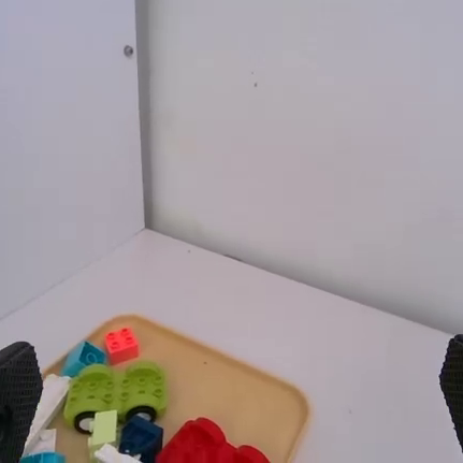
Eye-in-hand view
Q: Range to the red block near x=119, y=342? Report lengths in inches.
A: 18.9
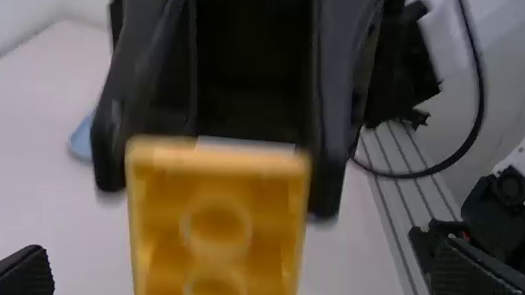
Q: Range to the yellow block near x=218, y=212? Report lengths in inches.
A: 2.9
